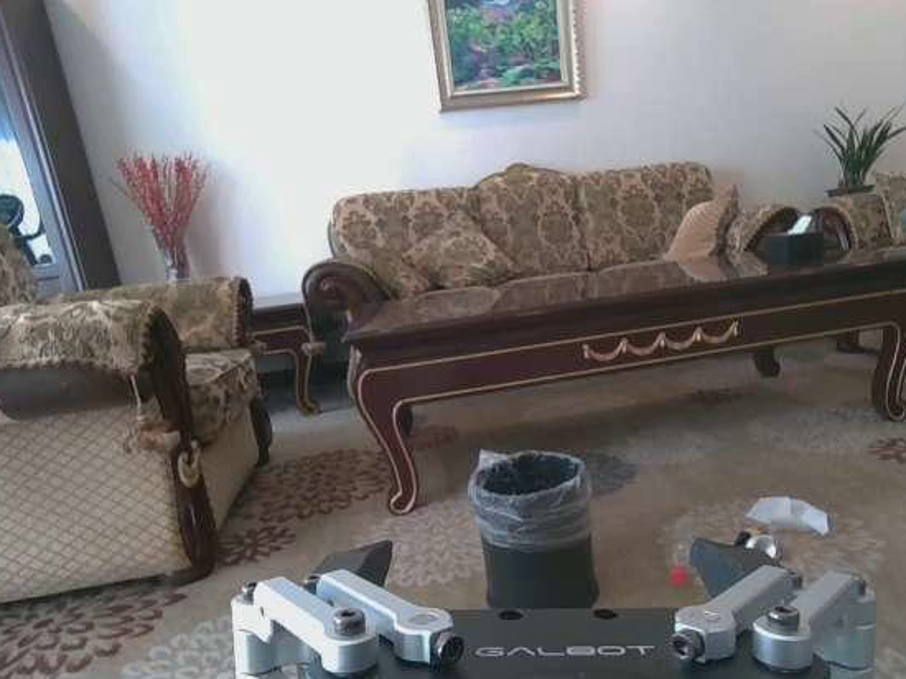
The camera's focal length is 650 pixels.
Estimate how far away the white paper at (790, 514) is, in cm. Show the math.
True span ~ 16.9 cm
Opposite edges: (750, 510), (827, 518)
Apparent span = sqrt((827 - 750)**2 + (518 - 510)**2) = 77 px
Depth = focal length * true span / apparent span = 650 * 16.9 / 77 = 142.7 cm
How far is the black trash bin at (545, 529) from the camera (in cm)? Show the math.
True span ~ 19.7 cm
Opposite edges: (481, 534), (588, 527)
Apparent span = sqrt((588 - 481)**2 + (534 - 527)**2) = 107 px
Depth = focal length * true span / apparent span = 650 * 19.7 / 107 = 119.7 cm
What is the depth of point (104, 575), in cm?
144.4
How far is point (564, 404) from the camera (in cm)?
263.7
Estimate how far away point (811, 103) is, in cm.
384.2
